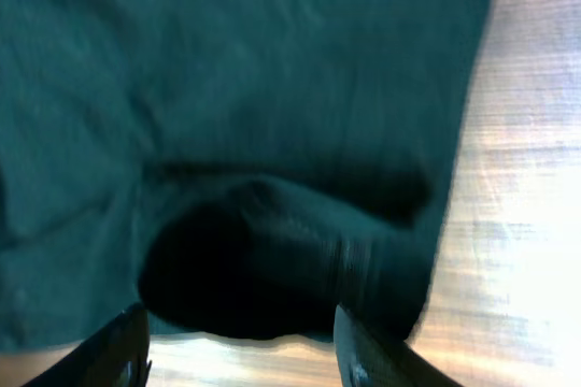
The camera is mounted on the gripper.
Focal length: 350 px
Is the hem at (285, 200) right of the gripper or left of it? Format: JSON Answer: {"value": "right"}
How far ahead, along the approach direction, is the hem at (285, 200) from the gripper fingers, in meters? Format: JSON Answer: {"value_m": 0.074}
